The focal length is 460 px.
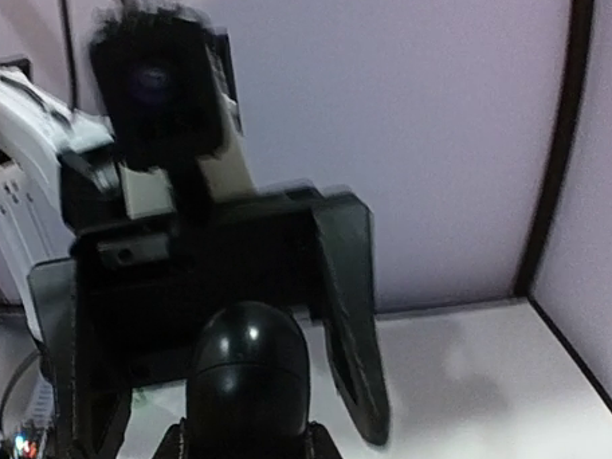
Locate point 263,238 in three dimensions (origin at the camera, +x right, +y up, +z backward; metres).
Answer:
(-0.015, -0.003, -0.165)

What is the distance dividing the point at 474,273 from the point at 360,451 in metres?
0.424

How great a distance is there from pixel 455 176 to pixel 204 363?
69.3 centimetres

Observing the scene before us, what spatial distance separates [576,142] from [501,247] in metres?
0.234

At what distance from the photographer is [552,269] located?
78.0 centimetres

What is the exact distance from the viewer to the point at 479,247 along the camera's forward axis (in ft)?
2.601

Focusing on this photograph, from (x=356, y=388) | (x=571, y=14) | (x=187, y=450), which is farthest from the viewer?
(x=571, y=14)

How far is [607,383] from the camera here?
0.615 m

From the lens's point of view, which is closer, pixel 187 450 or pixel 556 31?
pixel 187 450

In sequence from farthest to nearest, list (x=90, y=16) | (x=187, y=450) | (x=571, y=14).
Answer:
(x=571, y=14), (x=90, y=16), (x=187, y=450)

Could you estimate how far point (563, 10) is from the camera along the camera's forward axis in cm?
60.3

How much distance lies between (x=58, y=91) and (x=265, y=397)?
0.613 meters

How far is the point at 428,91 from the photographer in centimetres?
63.8

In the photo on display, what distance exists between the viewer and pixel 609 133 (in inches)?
24.06

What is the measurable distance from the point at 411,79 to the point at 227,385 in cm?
62.1

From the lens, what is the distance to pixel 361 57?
59.9 centimetres

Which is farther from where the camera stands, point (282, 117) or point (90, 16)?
point (282, 117)

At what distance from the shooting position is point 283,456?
8.2 cm

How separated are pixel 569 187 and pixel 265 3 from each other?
0.589 metres

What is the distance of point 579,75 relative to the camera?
0.647m

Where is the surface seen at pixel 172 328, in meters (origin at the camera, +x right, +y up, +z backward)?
(-0.052, -0.039, -0.172)

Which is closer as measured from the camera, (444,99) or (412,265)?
(444,99)

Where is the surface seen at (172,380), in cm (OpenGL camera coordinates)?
(-5.3, -6.2, -17.5)
